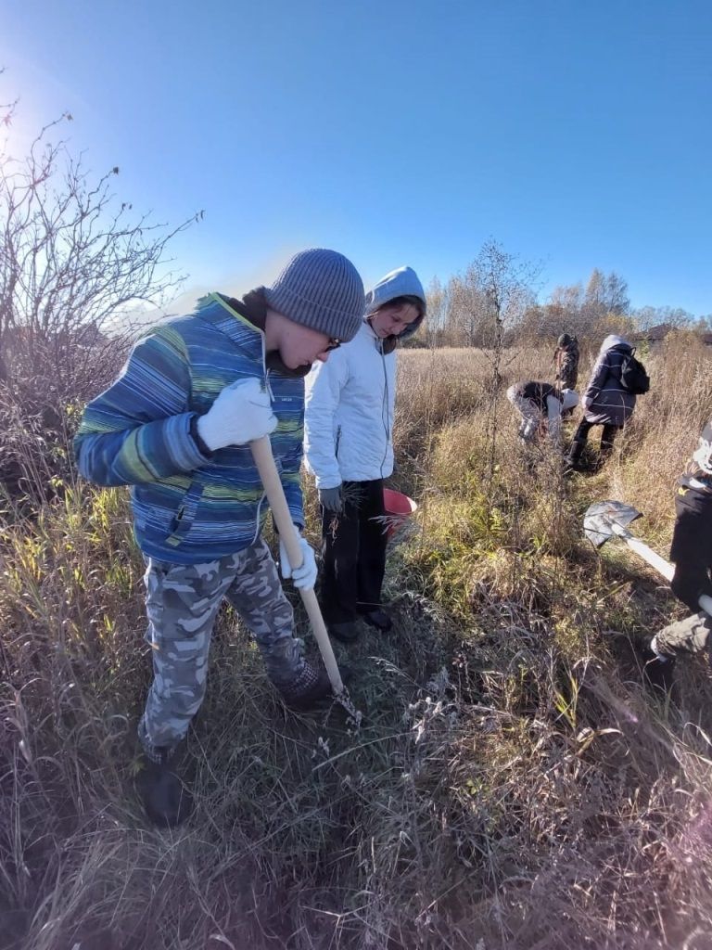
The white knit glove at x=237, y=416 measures 0.12 m across.
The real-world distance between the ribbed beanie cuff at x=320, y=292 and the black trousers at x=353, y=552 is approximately 1.16 m.
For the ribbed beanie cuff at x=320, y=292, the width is 0.21 m.
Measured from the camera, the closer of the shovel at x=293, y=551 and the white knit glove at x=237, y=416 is the white knit glove.
